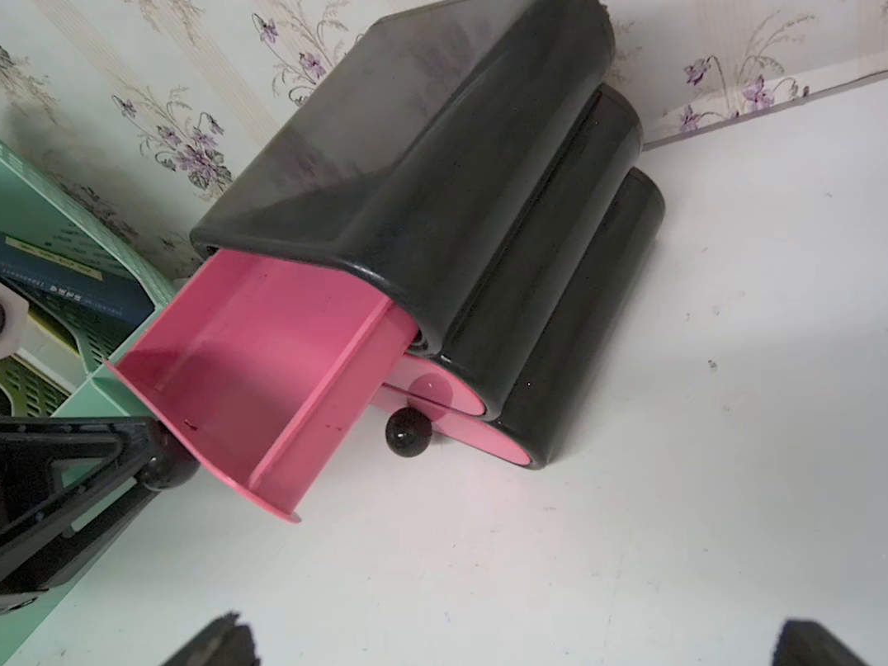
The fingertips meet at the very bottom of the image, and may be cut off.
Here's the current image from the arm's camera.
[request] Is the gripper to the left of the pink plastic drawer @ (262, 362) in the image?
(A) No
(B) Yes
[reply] A
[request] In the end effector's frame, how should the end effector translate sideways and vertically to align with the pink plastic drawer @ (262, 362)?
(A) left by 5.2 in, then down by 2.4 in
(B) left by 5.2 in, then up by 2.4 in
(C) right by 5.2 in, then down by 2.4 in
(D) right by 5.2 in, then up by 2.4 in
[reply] A
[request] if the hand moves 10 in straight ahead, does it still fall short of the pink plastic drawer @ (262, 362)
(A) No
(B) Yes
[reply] A
